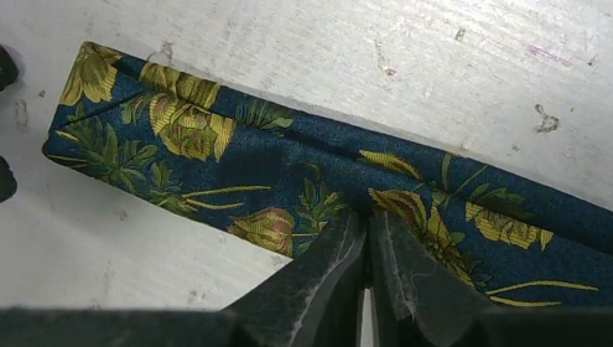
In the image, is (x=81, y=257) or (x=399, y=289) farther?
(x=81, y=257)

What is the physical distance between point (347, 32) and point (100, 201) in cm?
10.2

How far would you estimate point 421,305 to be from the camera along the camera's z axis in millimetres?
80

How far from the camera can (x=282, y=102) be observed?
162 mm

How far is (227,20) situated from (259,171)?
4.8 centimetres

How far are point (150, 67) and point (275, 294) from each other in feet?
0.36

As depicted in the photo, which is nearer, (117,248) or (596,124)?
(596,124)

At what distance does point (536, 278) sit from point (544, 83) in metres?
0.05

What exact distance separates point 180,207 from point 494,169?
0.301 feet

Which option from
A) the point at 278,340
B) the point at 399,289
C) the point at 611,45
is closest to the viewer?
the point at 278,340

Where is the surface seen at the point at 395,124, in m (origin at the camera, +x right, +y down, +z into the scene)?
(0.025, -0.014, 0.150)

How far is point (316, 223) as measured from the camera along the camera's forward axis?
5.93 inches

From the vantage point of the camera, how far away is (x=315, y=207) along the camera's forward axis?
15.0 centimetres

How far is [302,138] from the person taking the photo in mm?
154

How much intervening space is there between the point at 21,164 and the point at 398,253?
0.500 feet

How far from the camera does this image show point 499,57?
13.7 cm

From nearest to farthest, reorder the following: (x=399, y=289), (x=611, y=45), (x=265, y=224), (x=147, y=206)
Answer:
(x=399, y=289) → (x=611, y=45) → (x=265, y=224) → (x=147, y=206)

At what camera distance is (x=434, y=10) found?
14.2 centimetres

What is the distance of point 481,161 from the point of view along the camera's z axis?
5.58 inches

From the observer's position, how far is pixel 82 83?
0.569 ft

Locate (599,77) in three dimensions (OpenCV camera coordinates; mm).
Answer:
(75, -25, 128)

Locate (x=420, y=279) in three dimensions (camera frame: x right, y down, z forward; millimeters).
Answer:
(20, 18, 92)
